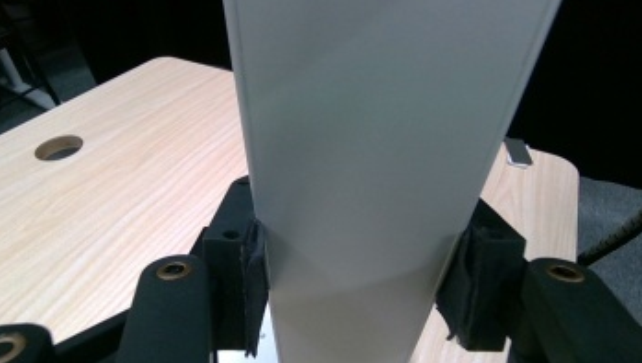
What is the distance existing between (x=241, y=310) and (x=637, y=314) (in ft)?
4.361

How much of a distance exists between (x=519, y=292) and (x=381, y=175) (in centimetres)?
3.5

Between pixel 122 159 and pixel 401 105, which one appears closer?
pixel 401 105

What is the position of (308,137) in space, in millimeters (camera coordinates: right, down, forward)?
(-2, -8, 70)

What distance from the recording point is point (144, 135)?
1.500 ft

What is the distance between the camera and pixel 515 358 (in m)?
0.074

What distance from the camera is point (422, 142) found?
6.9cm

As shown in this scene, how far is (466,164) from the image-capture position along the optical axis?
0.236ft

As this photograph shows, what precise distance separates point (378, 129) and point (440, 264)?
0.125 ft

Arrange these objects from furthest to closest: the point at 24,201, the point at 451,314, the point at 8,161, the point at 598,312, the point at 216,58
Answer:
the point at 216,58, the point at 8,161, the point at 24,201, the point at 451,314, the point at 598,312

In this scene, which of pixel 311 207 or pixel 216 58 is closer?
pixel 311 207

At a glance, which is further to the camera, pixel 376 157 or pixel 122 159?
pixel 122 159

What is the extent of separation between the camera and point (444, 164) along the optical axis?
72 mm

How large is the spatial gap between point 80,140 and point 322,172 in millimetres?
464

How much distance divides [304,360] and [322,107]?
0.294 ft

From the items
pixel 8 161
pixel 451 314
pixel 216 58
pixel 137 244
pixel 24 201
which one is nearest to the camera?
pixel 451 314

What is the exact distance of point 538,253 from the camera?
333mm

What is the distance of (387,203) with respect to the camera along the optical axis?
0.256 ft

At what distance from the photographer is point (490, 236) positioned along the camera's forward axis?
8.0 centimetres

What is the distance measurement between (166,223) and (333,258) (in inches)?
11.69

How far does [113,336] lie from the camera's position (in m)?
0.067

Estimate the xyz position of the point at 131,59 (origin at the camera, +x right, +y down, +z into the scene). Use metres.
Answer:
(-0.694, -0.445, 1.438)

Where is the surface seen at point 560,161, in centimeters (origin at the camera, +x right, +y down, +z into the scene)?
(25.9, -2.2, 43.6)
